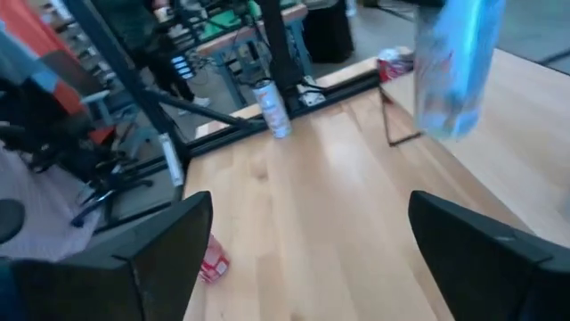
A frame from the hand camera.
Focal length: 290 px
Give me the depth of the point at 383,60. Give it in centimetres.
65.1
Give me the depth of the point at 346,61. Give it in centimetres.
295.1
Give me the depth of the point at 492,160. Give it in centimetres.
32.8
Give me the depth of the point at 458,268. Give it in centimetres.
8.3
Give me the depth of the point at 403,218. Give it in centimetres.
48.0
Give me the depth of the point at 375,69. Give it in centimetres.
85.1
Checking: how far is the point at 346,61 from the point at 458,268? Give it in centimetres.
310.3
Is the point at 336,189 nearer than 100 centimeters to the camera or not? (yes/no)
Yes
